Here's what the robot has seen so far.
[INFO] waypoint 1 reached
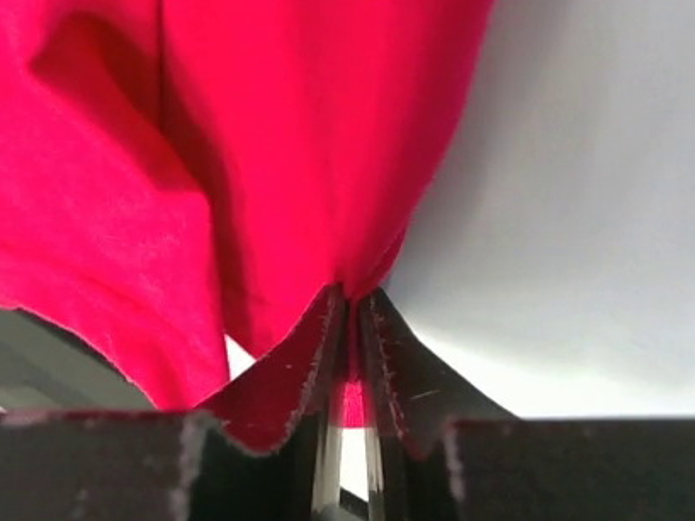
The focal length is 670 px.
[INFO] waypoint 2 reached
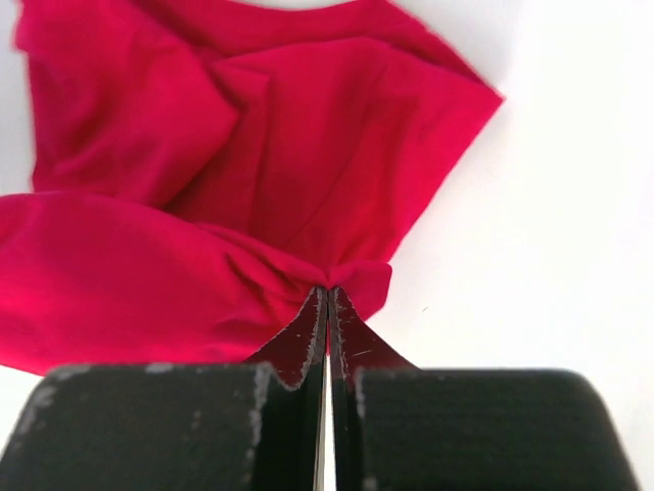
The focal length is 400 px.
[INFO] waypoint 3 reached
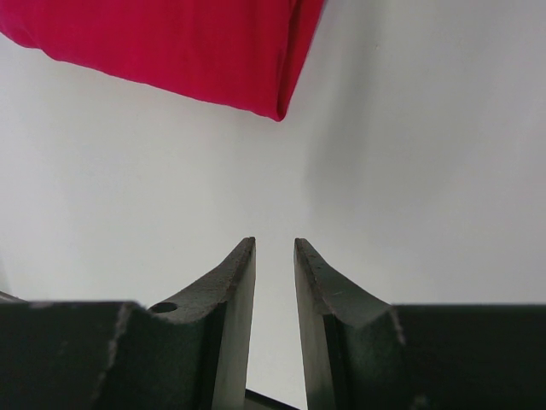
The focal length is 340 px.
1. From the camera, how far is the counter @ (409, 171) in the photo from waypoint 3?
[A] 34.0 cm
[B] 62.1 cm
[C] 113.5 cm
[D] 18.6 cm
[D] 18.6 cm
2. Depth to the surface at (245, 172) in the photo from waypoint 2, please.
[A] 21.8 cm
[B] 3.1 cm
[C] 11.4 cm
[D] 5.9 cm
[A] 21.8 cm
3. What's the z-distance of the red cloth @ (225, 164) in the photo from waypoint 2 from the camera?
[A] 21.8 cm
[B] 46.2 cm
[A] 21.8 cm
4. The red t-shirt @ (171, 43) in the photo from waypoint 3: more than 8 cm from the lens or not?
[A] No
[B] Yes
[B] Yes
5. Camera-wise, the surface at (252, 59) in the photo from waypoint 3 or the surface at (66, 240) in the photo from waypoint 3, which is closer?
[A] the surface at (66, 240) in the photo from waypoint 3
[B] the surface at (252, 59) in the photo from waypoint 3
[B] the surface at (252, 59) in the photo from waypoint 3
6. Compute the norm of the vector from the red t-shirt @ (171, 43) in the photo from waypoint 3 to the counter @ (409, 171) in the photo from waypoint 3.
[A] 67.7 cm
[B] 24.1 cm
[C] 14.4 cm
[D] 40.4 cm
[C] 14.4 cm
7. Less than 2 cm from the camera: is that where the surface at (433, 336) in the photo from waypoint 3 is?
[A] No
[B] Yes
[A] No
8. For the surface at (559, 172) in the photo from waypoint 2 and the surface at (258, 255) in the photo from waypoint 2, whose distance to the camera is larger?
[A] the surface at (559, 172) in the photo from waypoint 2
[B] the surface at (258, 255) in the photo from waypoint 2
[A] the surface at (559, 172) in the photo from waypoint 2
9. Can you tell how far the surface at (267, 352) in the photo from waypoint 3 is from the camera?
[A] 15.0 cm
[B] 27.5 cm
[B] 27.5 cm
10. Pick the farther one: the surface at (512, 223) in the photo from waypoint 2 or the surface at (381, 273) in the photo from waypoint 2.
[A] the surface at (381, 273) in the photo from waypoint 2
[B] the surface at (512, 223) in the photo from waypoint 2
[B] the surface at (512, 223) in the photo from waypoint 2
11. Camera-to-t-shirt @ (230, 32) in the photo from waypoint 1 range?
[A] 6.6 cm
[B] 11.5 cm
[B] 11.5 cm
